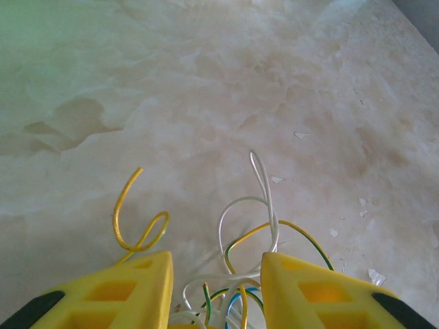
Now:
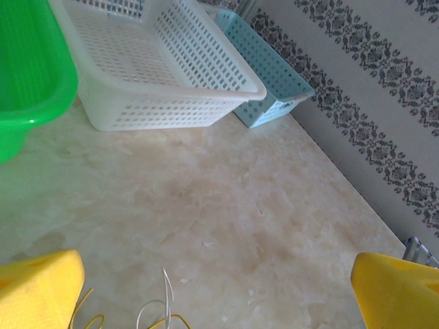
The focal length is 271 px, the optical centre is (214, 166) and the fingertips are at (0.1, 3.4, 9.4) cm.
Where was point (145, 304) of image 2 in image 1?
[231, 203]
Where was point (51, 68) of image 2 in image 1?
out of view
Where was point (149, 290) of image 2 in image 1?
[231, 189]
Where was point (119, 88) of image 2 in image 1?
out of view
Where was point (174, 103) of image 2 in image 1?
out of view
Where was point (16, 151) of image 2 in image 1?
out of view
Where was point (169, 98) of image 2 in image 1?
out of view
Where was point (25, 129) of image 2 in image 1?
out of view
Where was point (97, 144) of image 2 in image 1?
out of view
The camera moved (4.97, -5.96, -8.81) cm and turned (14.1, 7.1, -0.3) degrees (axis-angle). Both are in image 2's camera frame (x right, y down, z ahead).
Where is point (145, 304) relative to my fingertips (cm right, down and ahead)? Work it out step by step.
In image 1: (231, 203)
Lens distortion: small
With the camera's turn undone = (231, 203) rotated by (-14.1, -7.1, 0.3) degrees = (197, 275)
Parallax in x = 197 - 145 = 52 px
Pixels from centre = 197 - 214 = -17 px
Depth = (focal length * move right - pixels from centre * move ahead) / parallax = (271 * 4.97 - (-17) * (-8.81)) / 52 = (1346.87 - 149.77) / 52 = 1197.1 / 52 = 23.0 cm
Right of the camera ≈ -6.0 cm
Down from the camera ≈ 11.8 cm
Offset = (right, down, depth) - fingertips = (-6.0, 11.8, 23.0) - (0.1, 3.4, 9.4) = (-6.1, 8.4, 13.6) cm
Between the fingers? no
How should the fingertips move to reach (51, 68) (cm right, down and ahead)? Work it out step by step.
In image 1: out of view, so can't triangulate
Depth by eye ≈ 22.9 cm
Right of the camera ≈ -14.1 cm
Down from the camera ≈ -8.5 cm
Offset = (right, down, depth) - fingertips = (-14.1, -8.5, 22.9) - (0.1, 3.4, 9.4) = (-14.2, -11.9, 13.5) cm
Between the fingers? no
